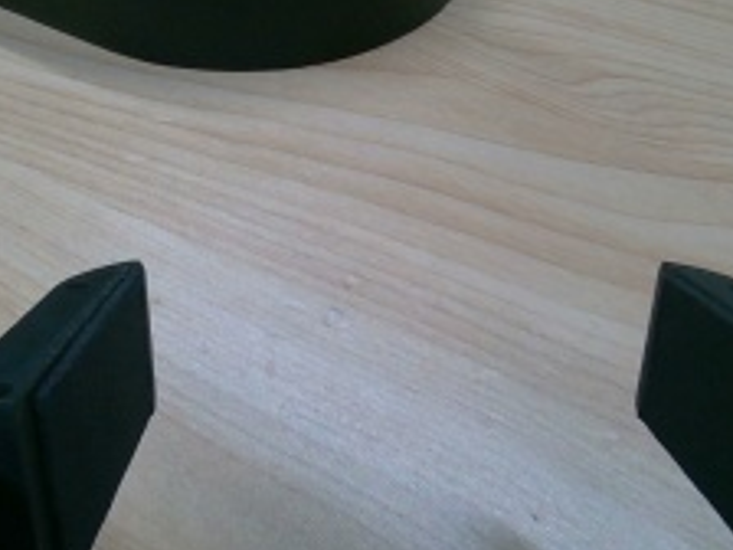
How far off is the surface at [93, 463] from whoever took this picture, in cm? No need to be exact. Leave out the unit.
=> 8
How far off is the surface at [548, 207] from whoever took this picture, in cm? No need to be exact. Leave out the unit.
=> 17
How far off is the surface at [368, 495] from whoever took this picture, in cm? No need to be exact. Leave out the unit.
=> 13
